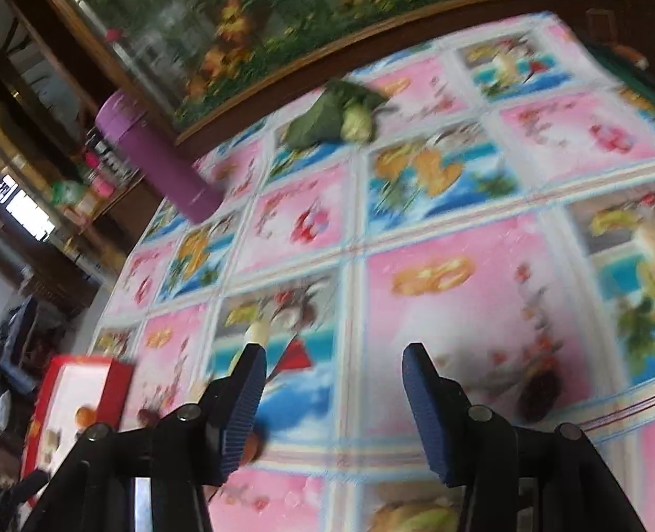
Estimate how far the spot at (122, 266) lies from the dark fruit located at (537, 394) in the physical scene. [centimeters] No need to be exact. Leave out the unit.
243
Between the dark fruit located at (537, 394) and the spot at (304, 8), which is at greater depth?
spot at (304, 8)
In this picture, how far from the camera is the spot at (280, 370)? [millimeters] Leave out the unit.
214
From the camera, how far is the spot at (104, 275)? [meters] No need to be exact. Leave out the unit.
2.09
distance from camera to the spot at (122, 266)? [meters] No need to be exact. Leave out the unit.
1.98
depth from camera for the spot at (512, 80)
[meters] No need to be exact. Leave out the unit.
0.29
